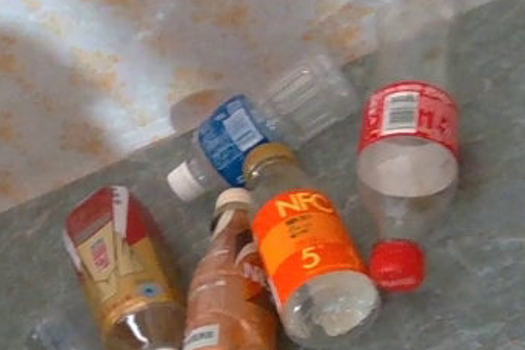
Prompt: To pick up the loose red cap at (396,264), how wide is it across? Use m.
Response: 0.030m

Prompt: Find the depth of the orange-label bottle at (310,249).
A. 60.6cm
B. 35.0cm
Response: B. 35.0cm

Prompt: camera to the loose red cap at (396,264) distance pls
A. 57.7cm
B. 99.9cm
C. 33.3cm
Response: C. 33.3cm

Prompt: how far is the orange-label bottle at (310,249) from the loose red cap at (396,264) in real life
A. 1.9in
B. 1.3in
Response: A. 1.9in

